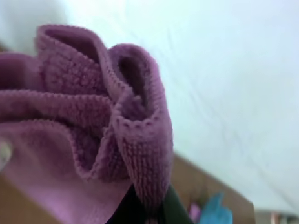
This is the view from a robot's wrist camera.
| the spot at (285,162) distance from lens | 639 mm |
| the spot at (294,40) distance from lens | 306 mm |
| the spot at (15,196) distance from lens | 266 mm |
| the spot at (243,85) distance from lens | 387 mm |
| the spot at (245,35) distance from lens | 304 mm |
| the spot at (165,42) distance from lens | 318 mm |
